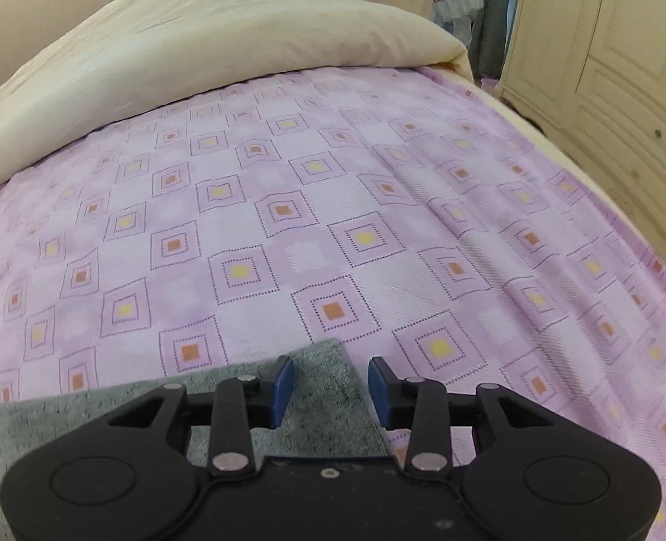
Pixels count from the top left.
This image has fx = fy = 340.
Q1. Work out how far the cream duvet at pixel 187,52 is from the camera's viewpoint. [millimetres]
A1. roughly 369 millimetres

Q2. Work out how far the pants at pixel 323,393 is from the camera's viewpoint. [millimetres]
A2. roughly 160 millimetres

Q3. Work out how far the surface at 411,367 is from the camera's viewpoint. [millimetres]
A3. roughly 179 millimetres

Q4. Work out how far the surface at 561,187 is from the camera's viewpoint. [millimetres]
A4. roughly 298 millimetres

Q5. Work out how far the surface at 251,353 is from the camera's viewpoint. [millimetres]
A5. roughly 184 millimetres

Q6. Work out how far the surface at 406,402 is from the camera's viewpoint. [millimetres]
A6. roughly 94 millimetres

